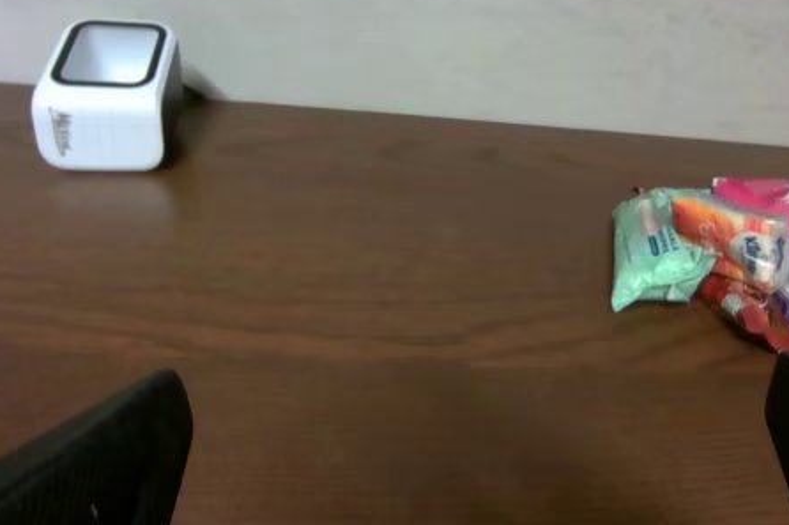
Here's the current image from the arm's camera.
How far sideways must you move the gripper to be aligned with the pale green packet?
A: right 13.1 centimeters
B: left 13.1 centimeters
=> A
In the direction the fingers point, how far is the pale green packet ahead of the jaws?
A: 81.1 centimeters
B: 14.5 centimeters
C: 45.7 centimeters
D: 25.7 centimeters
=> D
